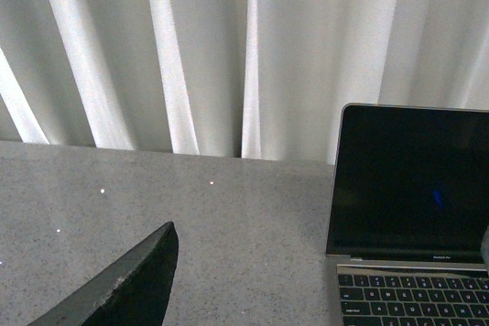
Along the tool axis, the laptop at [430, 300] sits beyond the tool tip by 20.1 cm.
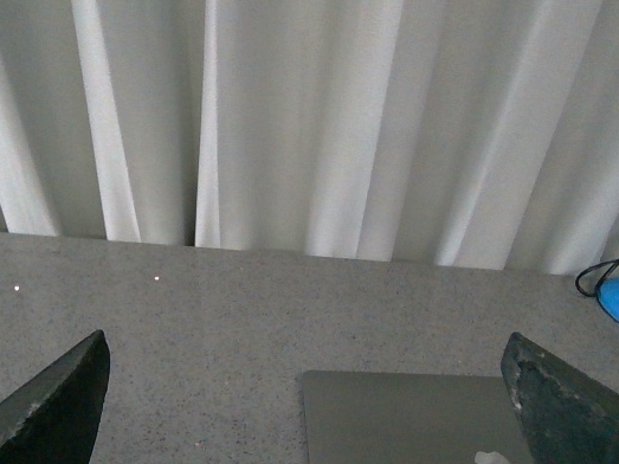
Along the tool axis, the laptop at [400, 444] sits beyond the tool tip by 18.9 cm.
